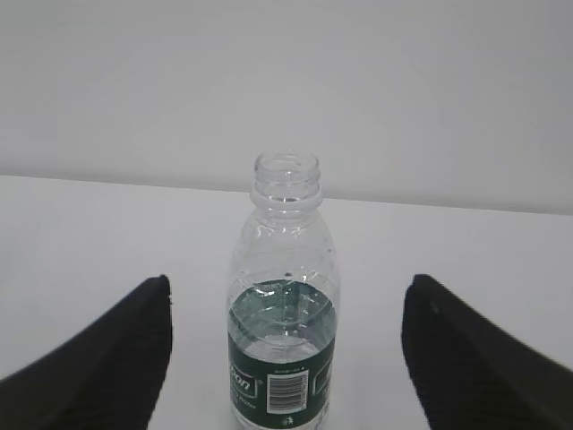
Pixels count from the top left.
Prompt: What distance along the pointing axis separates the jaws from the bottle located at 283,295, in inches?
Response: 2.8

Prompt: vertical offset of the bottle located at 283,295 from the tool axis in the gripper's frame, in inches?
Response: 2.2 down

